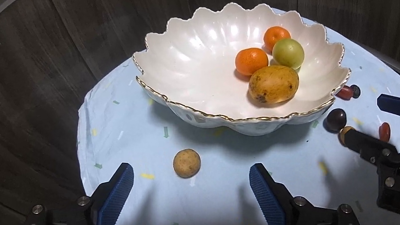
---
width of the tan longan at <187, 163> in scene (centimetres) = 2.7
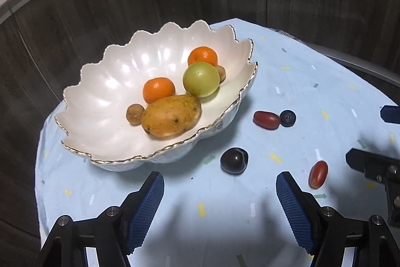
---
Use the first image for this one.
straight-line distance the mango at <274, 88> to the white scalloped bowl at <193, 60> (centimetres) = 15.1
